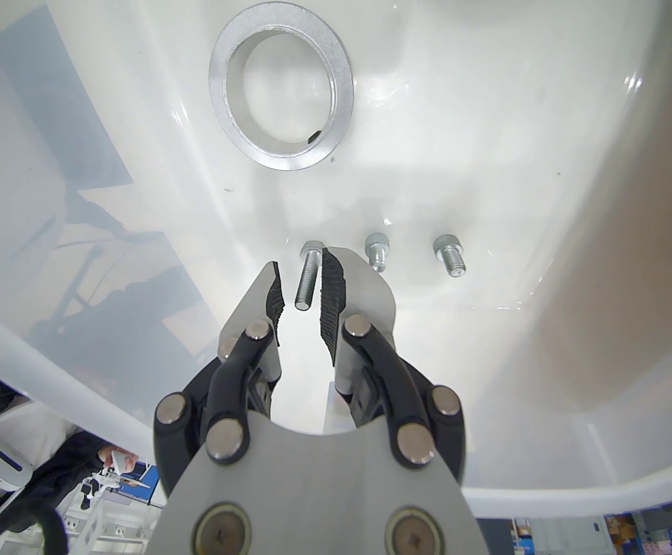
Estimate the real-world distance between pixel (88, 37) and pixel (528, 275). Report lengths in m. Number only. 0.228
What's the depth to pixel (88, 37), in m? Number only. 0.089
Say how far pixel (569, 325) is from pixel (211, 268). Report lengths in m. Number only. 0.206
